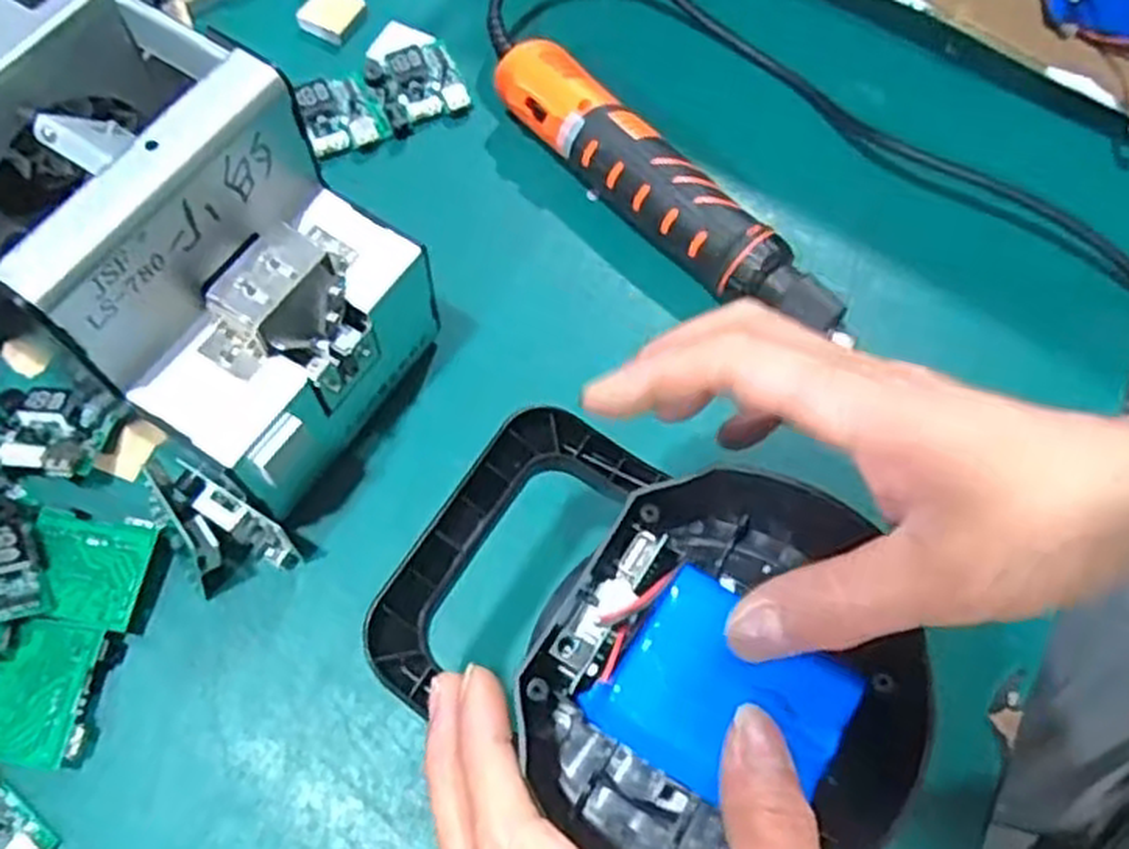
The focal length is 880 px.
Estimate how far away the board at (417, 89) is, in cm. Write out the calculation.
Edge pixels: (375, 100), (457, 69)
Real size ≈ 4.9 cm
Apparent size = √((457 - 375)² + (100 - 69)²) = 88 px
Depth = focal length × real size / apparent size = 880 × 4.9 / 88 = 49.0 cm
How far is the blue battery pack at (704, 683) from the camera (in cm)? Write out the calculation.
Edge pixels: (631, 637), (826, 769)
Real size ≈ 7.2 cm
Apparent size = √((826 - 631)² + (769 - 637)²) = 235 px
Depth = focal length × real size / apparent size = 880 × 7.2 / 235 = 27.0 cm
